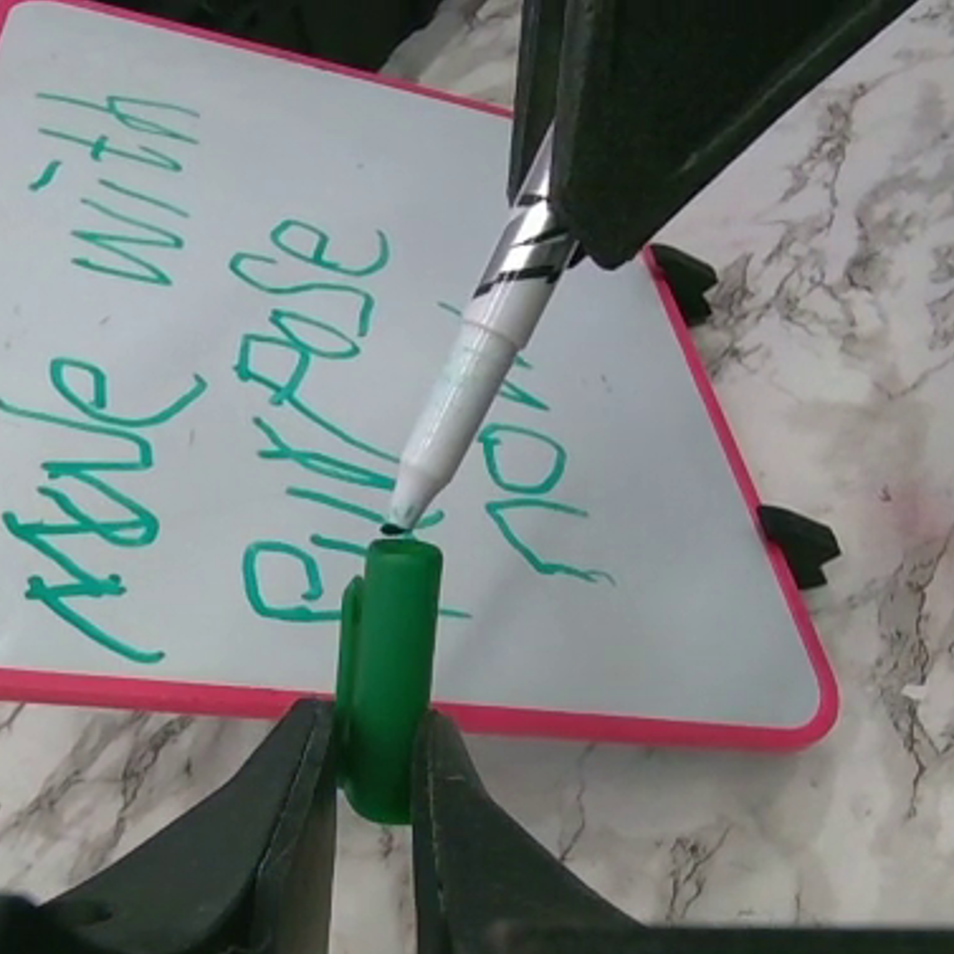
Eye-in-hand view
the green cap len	0.04 m
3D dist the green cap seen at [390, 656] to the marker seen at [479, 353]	0.04 m
